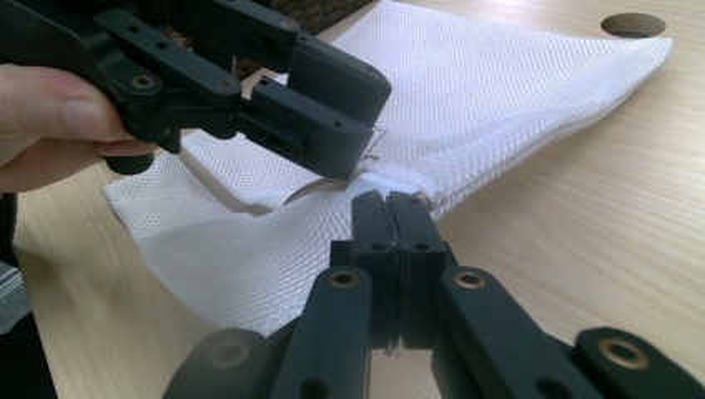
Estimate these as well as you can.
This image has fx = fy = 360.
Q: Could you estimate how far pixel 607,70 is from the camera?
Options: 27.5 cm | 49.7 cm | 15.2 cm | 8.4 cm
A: 27.5 cm
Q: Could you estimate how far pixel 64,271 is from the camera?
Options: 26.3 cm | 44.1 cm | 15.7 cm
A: 26.3 cm
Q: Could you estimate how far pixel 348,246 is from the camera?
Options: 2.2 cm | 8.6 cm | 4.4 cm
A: 8.6 cm
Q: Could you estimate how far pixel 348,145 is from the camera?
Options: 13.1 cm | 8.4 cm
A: 13.1 cm
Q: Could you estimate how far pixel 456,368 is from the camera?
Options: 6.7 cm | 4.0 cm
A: 6.7 cm
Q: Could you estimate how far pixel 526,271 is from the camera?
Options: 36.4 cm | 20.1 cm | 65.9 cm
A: 20.1 cm
